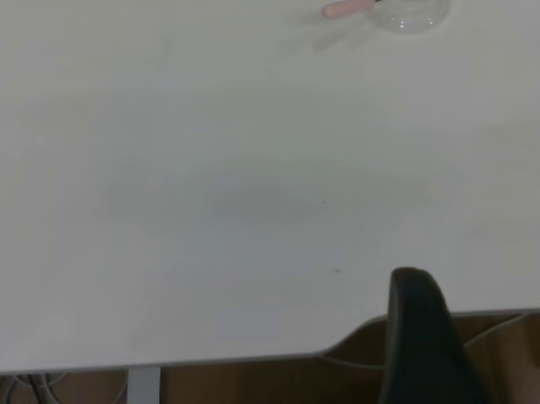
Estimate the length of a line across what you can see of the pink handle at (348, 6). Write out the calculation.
Actual size ≈ 5.2 cm
Edges: (321, 12), (374, 2)
Size in pixels = √((374 − 321)² + (12 − 2)²) = 54 px
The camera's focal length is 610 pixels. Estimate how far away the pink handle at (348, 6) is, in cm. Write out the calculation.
Depth = focal length × actual size / size in pixels = 610 × 5.2 / 54 = 58.7 cm
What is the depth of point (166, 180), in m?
0.503
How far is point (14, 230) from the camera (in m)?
0.483
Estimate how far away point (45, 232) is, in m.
0.483
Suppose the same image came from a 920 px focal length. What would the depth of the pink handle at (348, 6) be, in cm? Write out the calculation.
Depth = focal length × actual size / size in pixels = 920 × 5.2 / 54 = 88.6 cm
